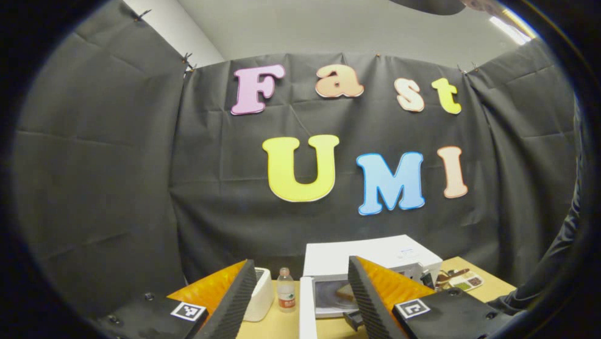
[request] How long would a straight line from the white appliance located at (x=259, y=295) to point (x=245, y=67) be? Measure in cm. (Use N/A if it's out of view.)
[reply] 130.5
[request] Give a pixel on the small bottle, and its distance along the optical axis in cm. (Use N/A if it's out of view.)
[reply] (x=284, y=298), 55.2 centimeters
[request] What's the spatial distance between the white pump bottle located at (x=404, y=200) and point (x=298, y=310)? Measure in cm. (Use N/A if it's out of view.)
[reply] N/A
[request] Any white microwave in view?
[reply] yes
